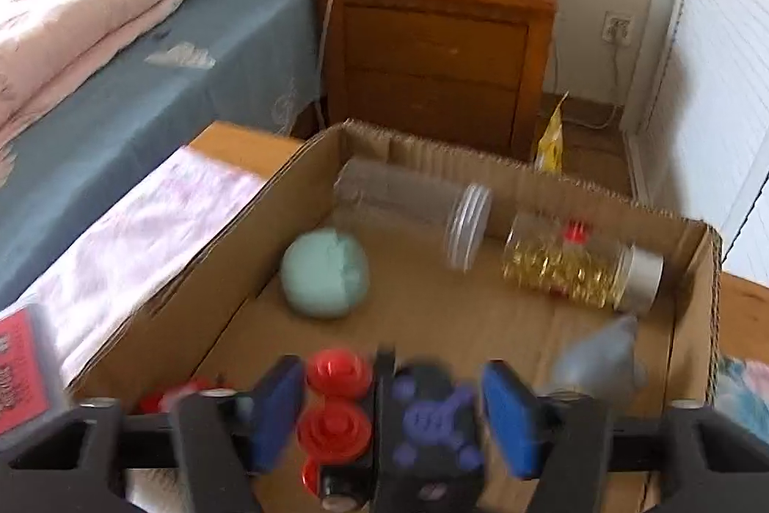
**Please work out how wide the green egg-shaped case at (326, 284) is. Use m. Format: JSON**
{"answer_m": 0.051}

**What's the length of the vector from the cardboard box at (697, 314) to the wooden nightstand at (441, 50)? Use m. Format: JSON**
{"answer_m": 0.907}

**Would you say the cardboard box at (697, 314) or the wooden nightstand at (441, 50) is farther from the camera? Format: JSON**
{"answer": "wooden nightstand"}

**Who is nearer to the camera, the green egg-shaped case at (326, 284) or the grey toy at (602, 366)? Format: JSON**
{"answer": "grey toy"}

